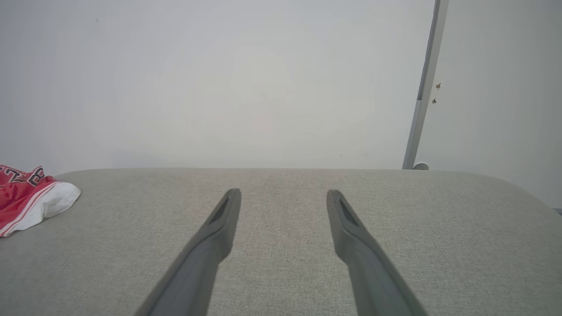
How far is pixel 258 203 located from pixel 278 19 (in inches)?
15.21

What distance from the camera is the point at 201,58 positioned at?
0.513 meters

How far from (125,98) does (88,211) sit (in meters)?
0.361

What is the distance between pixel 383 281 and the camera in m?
0.061

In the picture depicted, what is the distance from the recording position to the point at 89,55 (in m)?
0.537

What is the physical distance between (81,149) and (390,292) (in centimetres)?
92.2

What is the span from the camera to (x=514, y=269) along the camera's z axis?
20.9 cm

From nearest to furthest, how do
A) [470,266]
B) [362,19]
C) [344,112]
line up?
[470,266], [362,19], [344,112]

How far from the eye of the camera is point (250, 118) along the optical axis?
574mm

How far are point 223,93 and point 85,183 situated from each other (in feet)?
1.186

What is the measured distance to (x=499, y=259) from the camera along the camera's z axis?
0.222 m

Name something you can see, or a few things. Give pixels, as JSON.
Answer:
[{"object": "garment", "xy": [30, 198]}]

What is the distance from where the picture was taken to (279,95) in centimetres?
53.6

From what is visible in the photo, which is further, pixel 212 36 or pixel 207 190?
pixel 212 36

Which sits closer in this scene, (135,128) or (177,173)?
(177,173)

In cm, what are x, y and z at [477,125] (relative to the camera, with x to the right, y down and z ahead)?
(53.1, -8.7, 56.7)

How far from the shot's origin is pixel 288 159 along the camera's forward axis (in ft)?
2.030

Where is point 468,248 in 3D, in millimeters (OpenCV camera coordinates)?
(212, 102, 237)
